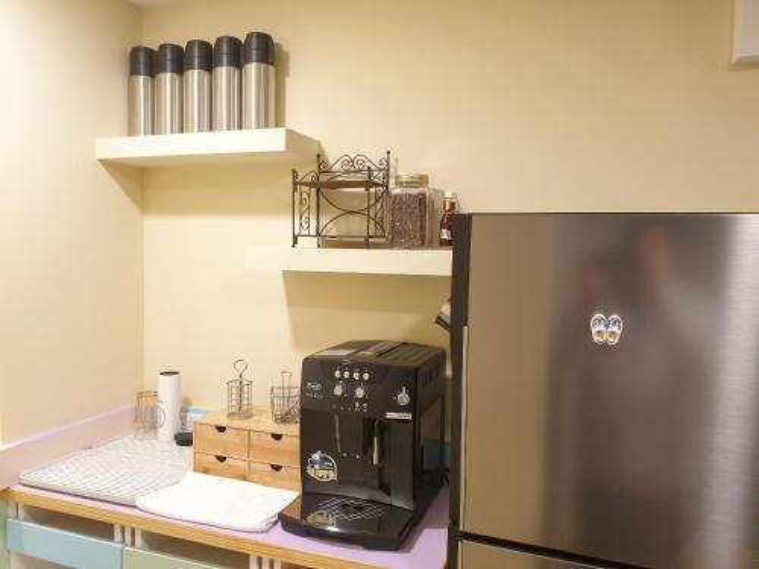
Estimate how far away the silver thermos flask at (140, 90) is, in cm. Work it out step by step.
Endpoints: (141, 45), (140, 135)
Actual size ≈ 30.9 cm
Size in pixels = √((141 − 140)² + (135 − 45)²) = 90 px
Focal length ≈ 590 px
Distance = focal length × actual size ÷ size in pixels = 590 × 30.9 ÷ 90 = 202.6 cm
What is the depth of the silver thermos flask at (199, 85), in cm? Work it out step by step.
Endpoints: (197, 39), (196, 132)
Actual size ≈ 30.8 cm
Size in pixels = √((197 − 196)² + (132 − 39)²) = 93 px
Distance = focal length × actual size ÷ size in pixels = 590 × 30.8 ÷ 93 = 195.4 cm
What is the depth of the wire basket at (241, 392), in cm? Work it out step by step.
Endpoints: (239, 358), (239, 419)
Actual size ≈ 20.6 cm
Size in pixels = 419 − 358 = 61 px
Distance = focal length × actual size ÷ size in pixels = 590 × 20.6 ÷ 61 = 199.2 cm
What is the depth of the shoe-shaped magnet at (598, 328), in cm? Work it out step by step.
Endpoints: (599, 312), (598, 344)
Actual size ≈ 5.6 cm
Size in pixels = √((599 − 598)² + (344 − 312)²) = 32 px
Distance = focal length × actual size ÷ size in pixels = 590 × 5.6 ÷ 32 = 103.2 cm
